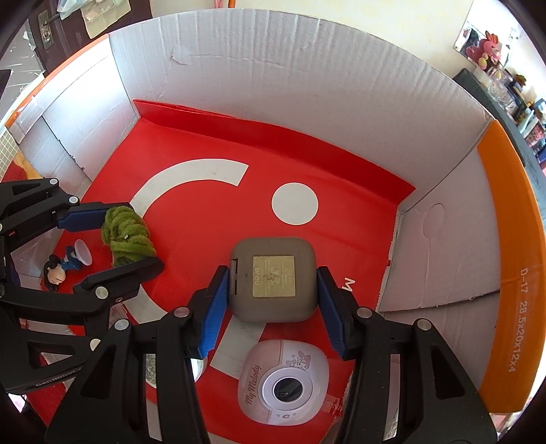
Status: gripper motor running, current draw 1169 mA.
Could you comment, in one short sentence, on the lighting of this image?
The scene is brightly and fairly evenly lit.

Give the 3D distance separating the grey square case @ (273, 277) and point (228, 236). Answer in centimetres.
approx. 4.4 centimetres

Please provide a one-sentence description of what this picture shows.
A black gripper with dark blue fingertips reaches into an open container with pale walls and a red base, where a grey, rounded-square object sits between its fingers and a few other small items lie nearby.

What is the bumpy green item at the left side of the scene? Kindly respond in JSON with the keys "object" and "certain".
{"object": "small green item with a bumpy texture", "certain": false}

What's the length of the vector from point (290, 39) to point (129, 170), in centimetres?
approx. 15.8 centimetres

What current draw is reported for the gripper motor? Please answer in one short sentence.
The reported current draw is 1169 mA.

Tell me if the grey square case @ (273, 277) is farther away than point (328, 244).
no

